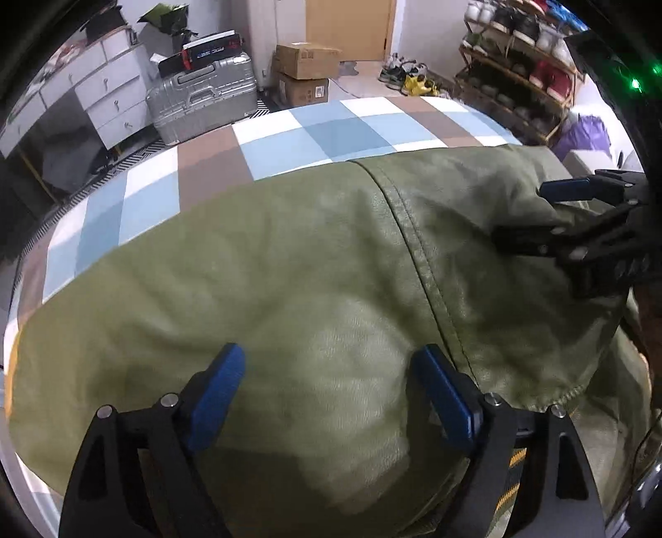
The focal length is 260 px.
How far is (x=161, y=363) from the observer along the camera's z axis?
9.8 cm

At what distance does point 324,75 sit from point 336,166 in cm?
99.5

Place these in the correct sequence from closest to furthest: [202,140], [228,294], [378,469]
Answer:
1. [378,469]
2. [228,294]
3. [202,140]

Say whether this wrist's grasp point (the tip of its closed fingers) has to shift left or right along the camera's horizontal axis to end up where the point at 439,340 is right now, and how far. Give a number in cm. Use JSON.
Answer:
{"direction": "right", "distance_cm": 5.0}

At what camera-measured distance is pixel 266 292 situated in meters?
0.117

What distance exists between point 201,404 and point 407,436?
8.0cm

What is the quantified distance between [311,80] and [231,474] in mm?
1154

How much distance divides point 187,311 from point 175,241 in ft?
0.152

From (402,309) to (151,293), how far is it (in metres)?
0.130

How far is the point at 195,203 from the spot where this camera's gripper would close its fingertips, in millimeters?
155

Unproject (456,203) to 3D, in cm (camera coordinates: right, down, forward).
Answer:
(7.3, -4.6, 13.1)

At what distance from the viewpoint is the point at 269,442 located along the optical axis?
86mm

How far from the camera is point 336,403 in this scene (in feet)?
0.308

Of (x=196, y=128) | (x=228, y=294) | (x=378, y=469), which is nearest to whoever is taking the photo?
(x=378, y=469)

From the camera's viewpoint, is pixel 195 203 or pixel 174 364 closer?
pixel 174 364

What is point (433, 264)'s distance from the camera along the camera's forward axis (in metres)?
0.121

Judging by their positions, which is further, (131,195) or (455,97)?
(455,97)

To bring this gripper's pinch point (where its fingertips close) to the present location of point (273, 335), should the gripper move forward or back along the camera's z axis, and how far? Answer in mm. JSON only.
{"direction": "back", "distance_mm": 22}

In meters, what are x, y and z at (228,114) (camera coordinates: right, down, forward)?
(-0.444, -0.713, 0.847)

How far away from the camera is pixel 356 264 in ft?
0.405

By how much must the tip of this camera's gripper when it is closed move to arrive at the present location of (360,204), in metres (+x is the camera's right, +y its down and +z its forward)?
(0.015, -0.076, 0.001)

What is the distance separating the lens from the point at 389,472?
0.081 meters

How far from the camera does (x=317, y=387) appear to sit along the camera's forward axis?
0.097 meters

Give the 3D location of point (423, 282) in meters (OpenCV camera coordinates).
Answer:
(0.044, 0.000, 0.119)

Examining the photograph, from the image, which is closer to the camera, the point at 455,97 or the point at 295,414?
the point at 295,414

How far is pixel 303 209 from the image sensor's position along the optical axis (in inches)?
5.17

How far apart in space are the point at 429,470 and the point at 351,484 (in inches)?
1.33
